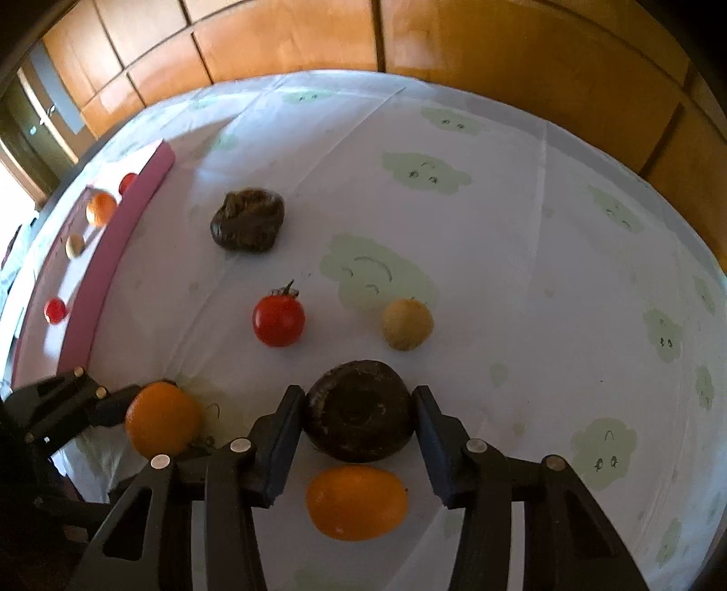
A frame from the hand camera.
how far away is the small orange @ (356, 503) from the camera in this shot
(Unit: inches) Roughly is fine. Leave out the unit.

3

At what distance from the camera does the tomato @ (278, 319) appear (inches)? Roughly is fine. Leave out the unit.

5

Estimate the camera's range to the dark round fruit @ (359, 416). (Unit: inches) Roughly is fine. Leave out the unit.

4

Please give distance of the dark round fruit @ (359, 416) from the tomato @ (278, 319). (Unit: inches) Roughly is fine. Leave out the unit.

2

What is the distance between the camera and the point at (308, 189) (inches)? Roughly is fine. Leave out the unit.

7

